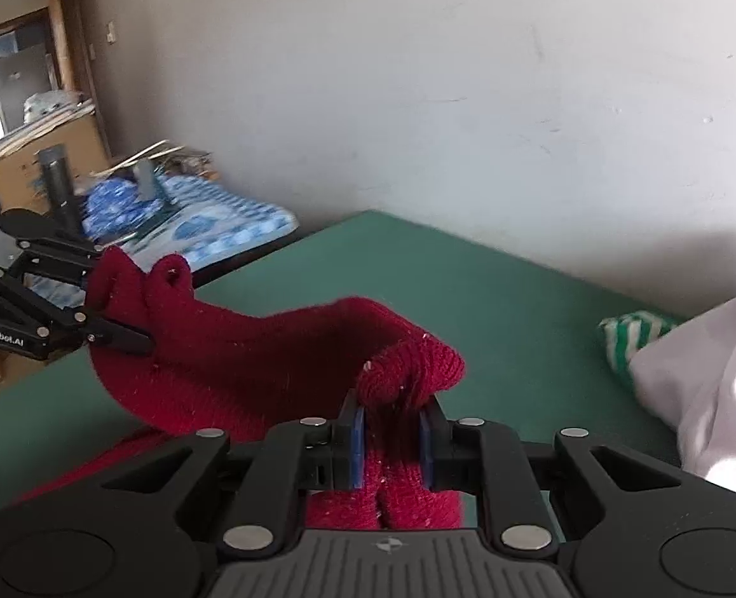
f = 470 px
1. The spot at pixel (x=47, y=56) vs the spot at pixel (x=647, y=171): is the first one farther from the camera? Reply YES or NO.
YES
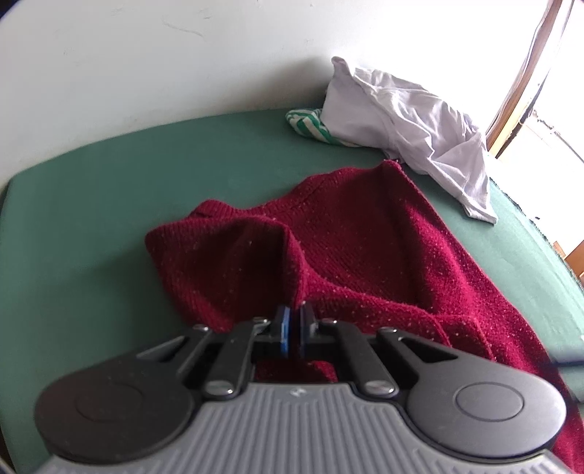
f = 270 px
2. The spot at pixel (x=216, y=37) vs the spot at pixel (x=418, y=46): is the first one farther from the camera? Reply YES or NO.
NO
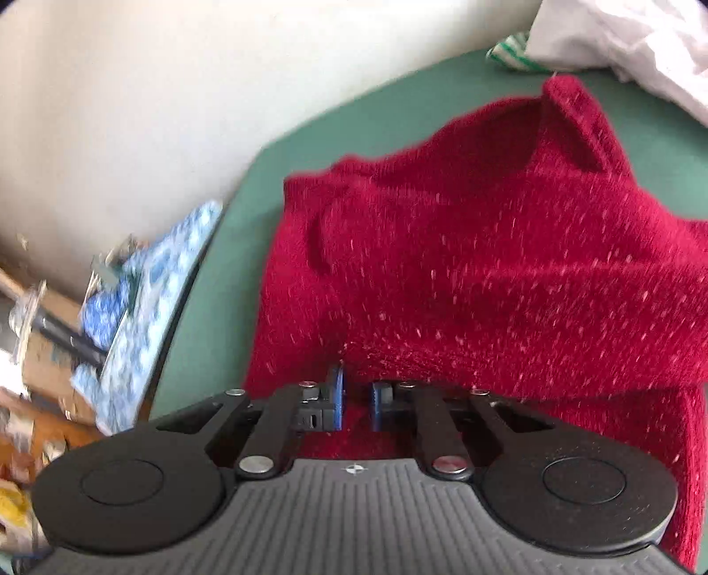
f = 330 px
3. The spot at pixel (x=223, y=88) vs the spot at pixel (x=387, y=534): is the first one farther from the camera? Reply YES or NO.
YES
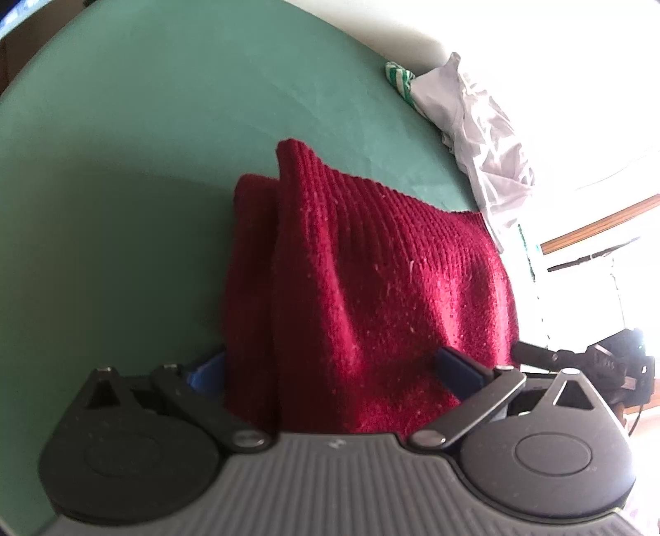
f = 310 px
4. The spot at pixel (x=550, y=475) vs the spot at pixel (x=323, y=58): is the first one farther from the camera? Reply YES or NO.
NO
